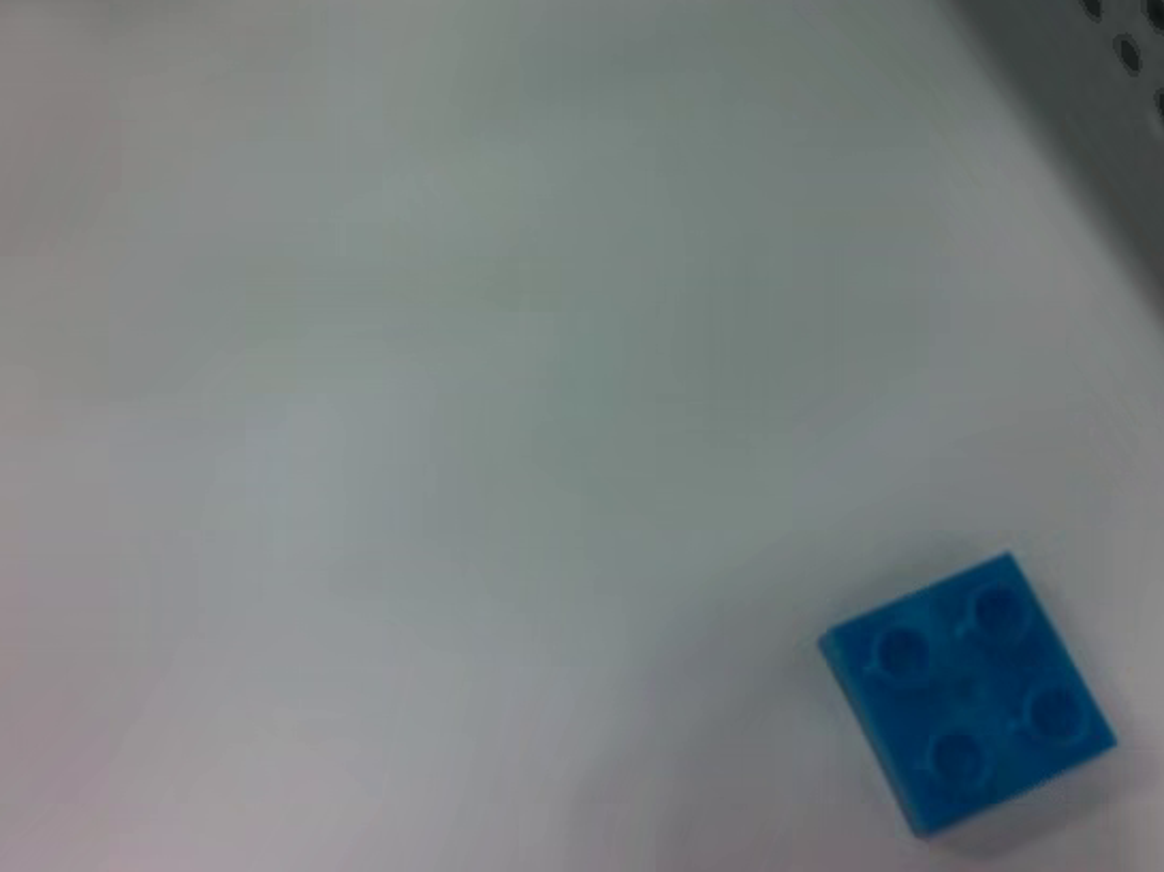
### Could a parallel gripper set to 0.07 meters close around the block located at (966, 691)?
Yes

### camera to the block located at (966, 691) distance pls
Roughly 0.193 meters

